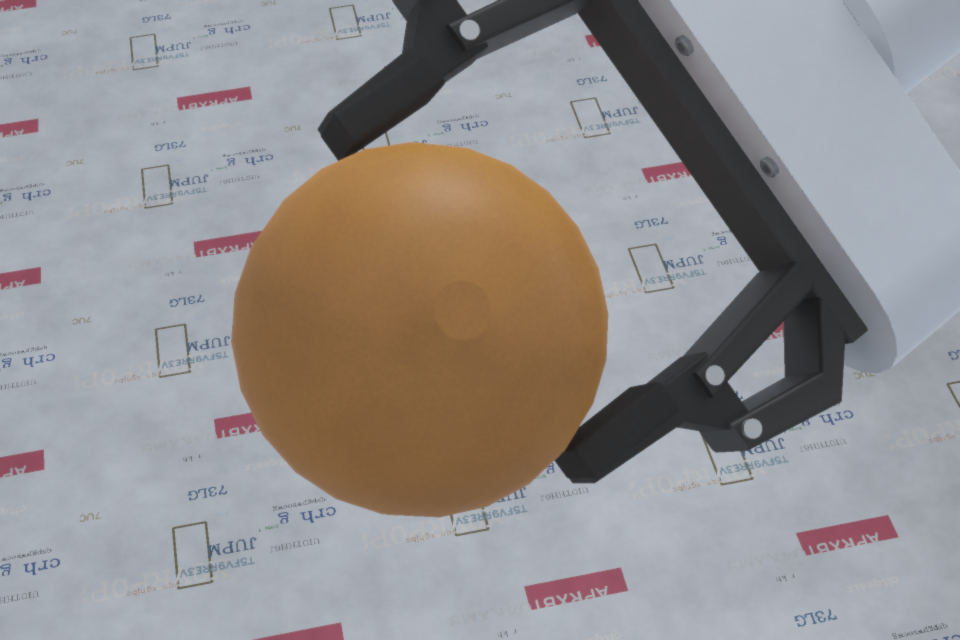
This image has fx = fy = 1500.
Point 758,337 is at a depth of 34.4 centimetres.
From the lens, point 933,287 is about 34.7 centimetres away.
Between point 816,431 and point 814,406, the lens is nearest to point 814,406.
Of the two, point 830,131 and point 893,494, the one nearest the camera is point 830,131.
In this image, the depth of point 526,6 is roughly 33.8 centimetres.
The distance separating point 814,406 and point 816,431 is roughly 110.2 centimetres.
